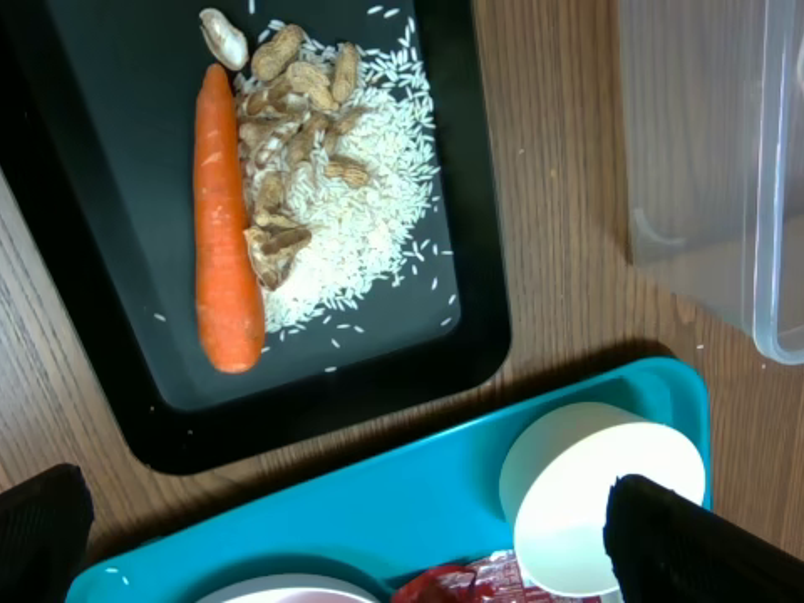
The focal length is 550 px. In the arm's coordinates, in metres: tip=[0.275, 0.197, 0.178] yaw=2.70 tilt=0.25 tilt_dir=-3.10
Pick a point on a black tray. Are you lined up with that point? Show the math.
Black tray: at (77, 67)
Going straight down, the gripper lands at: (270, 260)
Offset right in the picture ≈ -0.075 m
Offset up in the picture ≈ 0.079 m
Picture right, in the arm's axes = (cos(yaw), sin(yaw)) = (cos(2.70), sin(2.70)) = (-0.904, 0.427)
Picture up, in the arm's axes = (-sin(yaw), cos(yaw)) = (-0.427, -0.904)
Move = offset right × picture right + offset up × picture up = -0.075 × (-0.904, 0.427) + 0.079 × (-0.427, -0.904) = (0.034, -0.103) m
New position = tip + move = (0.275, 0.197) + (0.034, -0.103) = (0.309, 0.094) m
Distance to move = √(0.034² + (-0.103)²) = 0.108 m
Lined up (within 0.02 m)? 0.108 ≥ 0.02, so no
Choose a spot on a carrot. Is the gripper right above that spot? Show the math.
Carrot: at (226, 285)
Going straight down, the gripper lands at: (270, 260)
Offset right in the picture ≈ -0.019 m
Offset up in the picture ≈ -0.011 m
Picture right, in the arm's axes = (cos(yaw), sin(yaw)) = (cos(2.70), sin(2.70)) = (-0.904, 0.427)
Picture up, in the arm's axes = (-sin(yaw), cos(yaw)) = (-0.427, -0.904)
Move = offset right × picture right + offset up × picture up = -0.019 × (-0.904, 0.427) + (-0.011) × (-0.427, -0.904) = (0.022, 0.002) m
New position = tip + move = (0.275, 0.197) + (0.022, 0.002) = (0.297, 0.199) m
Distance to move = √(0.022² + 0.002²) = 0.022 m
Lined up (within 0.02 m)? 0.022 ≥ 0.02, so no
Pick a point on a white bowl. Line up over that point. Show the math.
White bowl: at (592, 444)
Going straight down, the gripper lands at: (270, 260)
Offset right in the picture ≈ 0.168 m
Offset up in the picture ≈ -0.107 m
Picture right, in the arm's axes = (cos(yaw), sin(yaw)) = (cos(2.70), sin(2.70)) = (-0.904, 0.427)
Picture up, in the arm's axes = (-sin(yaw), cos(yaw)) = (-0.427, -0.904)
Move = offset right × picture right + offset up × picture up = 0.168 × (-0.904, 0.427) + (-0.107) × (-0.427, -0.904) = (-0.106, 0.168) m
New position = tip + move = (0.275, 0.197) + (-0.106, 0.168) = (0.169, 0.365) m
Distance to move = √((-0.106)² + 0.168²) = 0.199 m
Lined up to begin with (within 0.02 m)? 0.199 ≥ 0.02, so no
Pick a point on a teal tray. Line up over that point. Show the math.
Teal tray: at (399, 516)
Going straight down, the gripper lands at: (270, 260)
Offset right in the picture ≈ 0.076 m
Offset up in the picture ≈ -0.177 m
Picture right, in the arm's axes = (cos(yaw), sin(yaw)) = (cos(2.70), sin(2.70)) = (-0.904, 0.427)
Picture up, in the arm's axes = (-sin(yaw), cos(yaw)) = (-0.427, -0.904)
Move = offset right × picture right + offset up × picture up = 0.076 × (-0.904, 0.427) + (-0.177) × (-0.427, -0.904) = (0.007, 0.192) m
New position = tip + move = (0.275, 0.197) + (0.007, 0.192) = (0.282, 0.389) m
Distance to move = √(0.007² + 0.192²) = 0.192 m
Lined up to begin with (within 0.02 m)? 0.192 ≥ 0.02, so no
